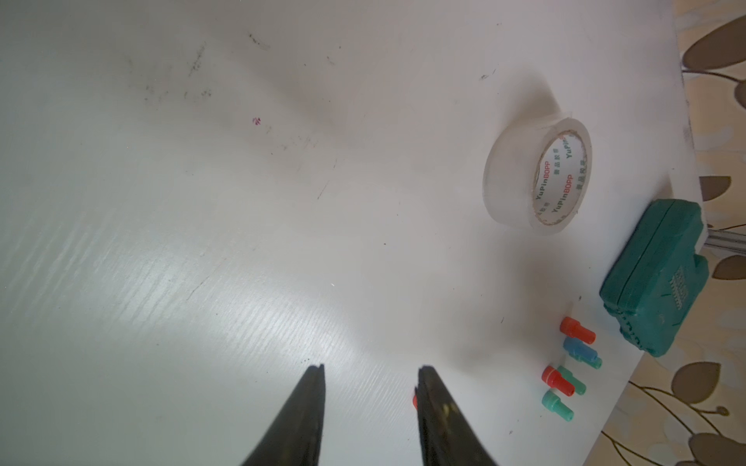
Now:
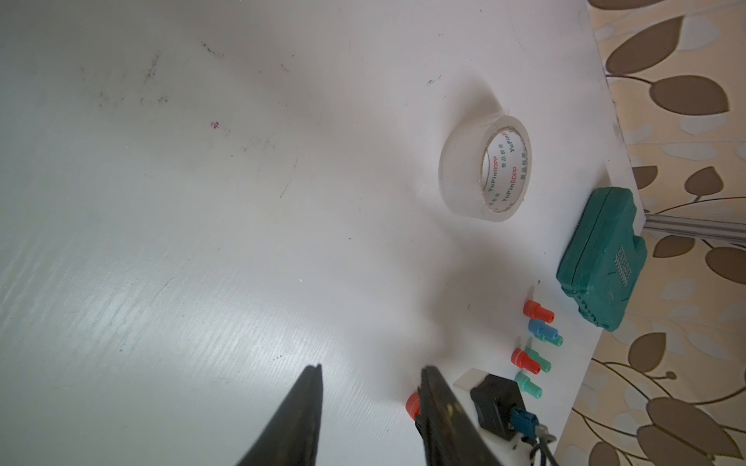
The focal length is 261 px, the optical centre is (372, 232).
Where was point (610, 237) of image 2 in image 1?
[669, 255]
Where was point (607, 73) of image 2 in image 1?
[684, 69]
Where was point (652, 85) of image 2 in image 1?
[738, 84]
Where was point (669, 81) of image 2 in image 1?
out of view
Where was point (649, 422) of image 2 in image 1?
[691, 458]
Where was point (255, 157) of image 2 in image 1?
[294, 156]
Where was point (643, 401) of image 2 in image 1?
[686, 435]
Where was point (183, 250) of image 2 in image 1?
[220, 249]
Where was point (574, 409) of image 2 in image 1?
[603, 432]
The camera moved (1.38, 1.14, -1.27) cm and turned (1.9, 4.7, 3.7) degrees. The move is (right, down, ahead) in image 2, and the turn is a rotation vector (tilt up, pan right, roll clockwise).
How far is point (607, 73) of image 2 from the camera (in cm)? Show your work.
In image 1: (684, 69)
Lens distortion: small, but non-square pixels can throw off triangulation
Depth by eye ≈ 46.1 cm
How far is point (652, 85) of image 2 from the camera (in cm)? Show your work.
In image 1: (738, 84)
Lens distortion: small, but non-square pixels can throw off triangulation
Depth by eye ≈ 44.9 cm
